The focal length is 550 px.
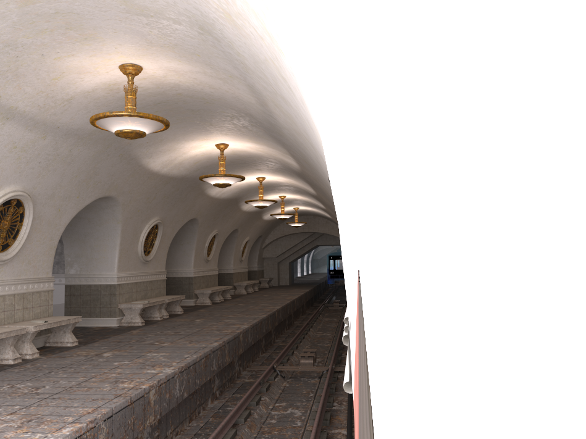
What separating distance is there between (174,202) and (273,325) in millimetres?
4540

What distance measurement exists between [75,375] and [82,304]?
6061 millimetres

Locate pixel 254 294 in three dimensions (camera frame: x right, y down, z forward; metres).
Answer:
(-1.72, 3.32, 24.09)

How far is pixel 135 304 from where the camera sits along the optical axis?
12699 mm

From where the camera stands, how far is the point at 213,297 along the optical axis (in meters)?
19.9

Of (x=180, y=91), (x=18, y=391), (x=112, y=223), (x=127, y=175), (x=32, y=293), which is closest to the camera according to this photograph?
(x=18, y=391)

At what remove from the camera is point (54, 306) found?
12.9 metres

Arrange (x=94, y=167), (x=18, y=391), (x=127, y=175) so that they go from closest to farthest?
1. (x=18, y=391)
2. (x=94, y=167)
3. (x=127, y=175)

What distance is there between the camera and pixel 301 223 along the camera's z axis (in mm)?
25965

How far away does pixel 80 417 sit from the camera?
202 inches

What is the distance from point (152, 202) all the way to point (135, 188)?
1.43 metres

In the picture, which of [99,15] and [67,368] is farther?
[67,368]

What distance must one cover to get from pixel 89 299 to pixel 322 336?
8.54 m

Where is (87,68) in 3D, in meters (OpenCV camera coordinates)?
(-2.64, -1.94, 7.03)

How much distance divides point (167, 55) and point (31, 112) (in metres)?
2.28

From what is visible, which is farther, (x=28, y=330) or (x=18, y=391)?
(x=28, y=330)

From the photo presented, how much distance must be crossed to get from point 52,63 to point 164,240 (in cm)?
930

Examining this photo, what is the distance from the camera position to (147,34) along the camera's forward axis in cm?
600

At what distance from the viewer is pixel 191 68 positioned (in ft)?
22.8

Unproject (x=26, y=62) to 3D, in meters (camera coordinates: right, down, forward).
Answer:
(-3.14, -1.86, 6.42)

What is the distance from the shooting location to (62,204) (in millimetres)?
9842

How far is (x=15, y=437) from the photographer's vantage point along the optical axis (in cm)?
454
